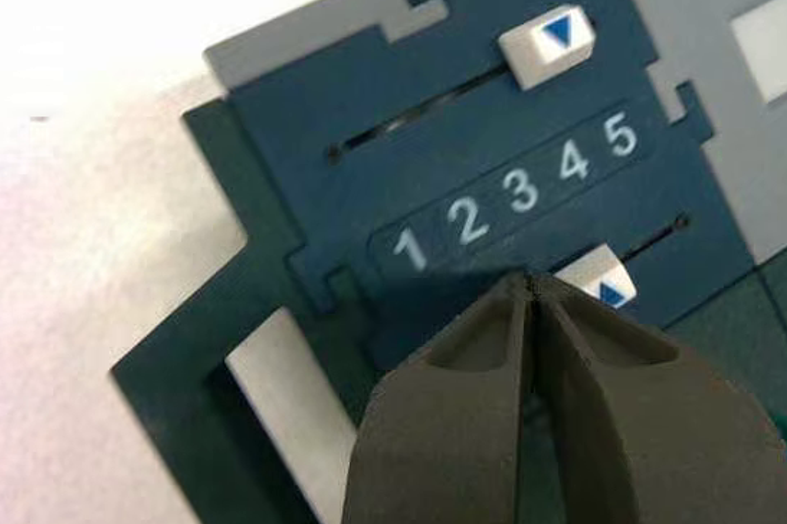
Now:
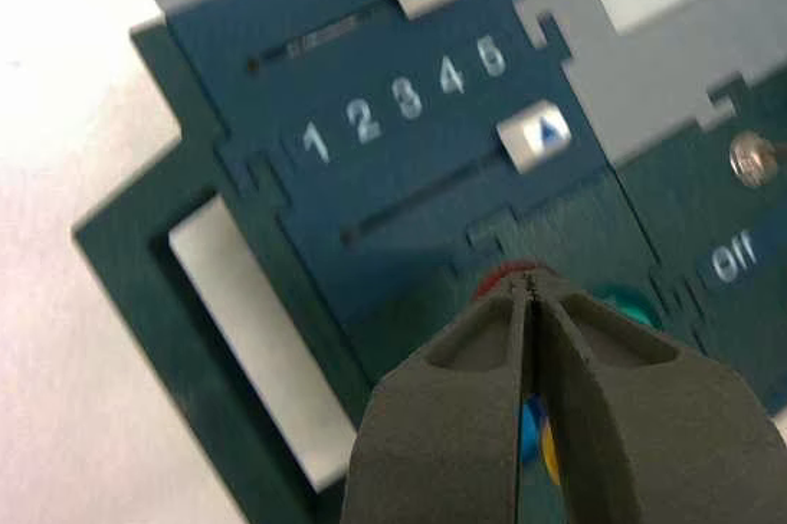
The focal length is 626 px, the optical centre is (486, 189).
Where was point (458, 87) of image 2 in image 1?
[580, 173]
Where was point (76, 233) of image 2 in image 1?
[114, 366]
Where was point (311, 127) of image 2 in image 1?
[407, 233]
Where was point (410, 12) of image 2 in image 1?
[526, 81]
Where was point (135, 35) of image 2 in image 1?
[189, 115]
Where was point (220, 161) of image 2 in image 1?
[292, 271]
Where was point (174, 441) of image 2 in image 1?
out of view
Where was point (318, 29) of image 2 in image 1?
[414, 104]
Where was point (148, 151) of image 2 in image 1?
[193, 216]
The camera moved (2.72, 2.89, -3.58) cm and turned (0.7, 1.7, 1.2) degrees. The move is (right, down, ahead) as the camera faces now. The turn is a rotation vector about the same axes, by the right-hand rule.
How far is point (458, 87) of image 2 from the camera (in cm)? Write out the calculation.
In image 1: (580, 173)
Lens distortion: small
Corrected for the turn = (580, 173) rotated by (-0.7, -1.7, -1.2) degrees = (561, 179)
Parallax in x = 561 - 458 = 103 px
Pixels from centre = 561 - 486 = 75 px
Depth = (focal length * move right - pixels from centre * move ahead) / parallax = (626 * 2.72 - 75 * (-3.58)) / 103 = (1702.72 - (-268.5)) / 103 = 1971.22 / 103 = 19.1 cm
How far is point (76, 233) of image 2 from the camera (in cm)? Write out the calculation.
In image 1: (114, 366)
Lens distortion: small
Corrected for the turn = (114, 366) rotated by (-0.7, -1.7, -1.2) degrees = (91, 386)
Parallax in y = 386 - 233 = 153 px
Pixels from centre = 386 - 189 = 197 px
Depth = (focal length * move down - pixels from centre * move ahead) / parallax = (626 * 2.89 - 197 * (-3.58)) / 153 = (1809.14 - (-705.26)) / 153 = 2514.4 / 153 = 16.4 cm
